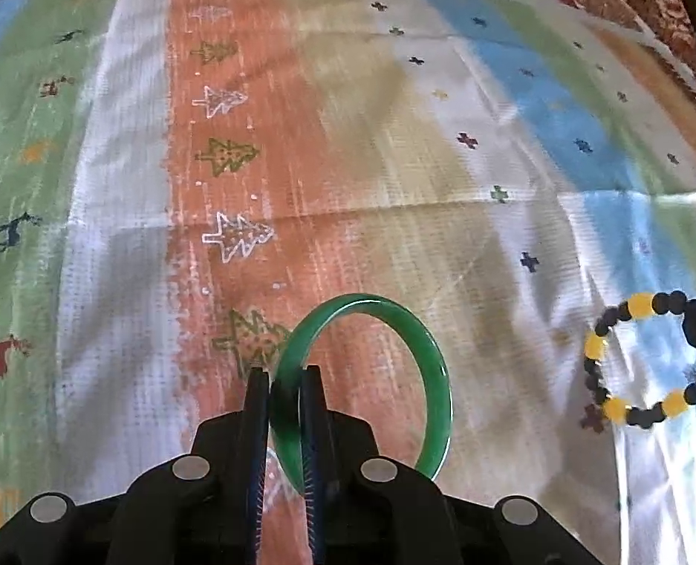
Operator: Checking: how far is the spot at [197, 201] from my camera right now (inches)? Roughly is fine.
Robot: 11in
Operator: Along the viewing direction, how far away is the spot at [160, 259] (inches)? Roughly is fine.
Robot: 10in
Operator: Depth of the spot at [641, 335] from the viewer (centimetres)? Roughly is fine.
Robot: 29cm
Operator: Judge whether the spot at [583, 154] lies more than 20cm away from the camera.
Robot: Yes
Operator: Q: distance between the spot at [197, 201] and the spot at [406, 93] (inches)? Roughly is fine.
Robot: 8in
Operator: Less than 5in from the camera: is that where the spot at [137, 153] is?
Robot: No
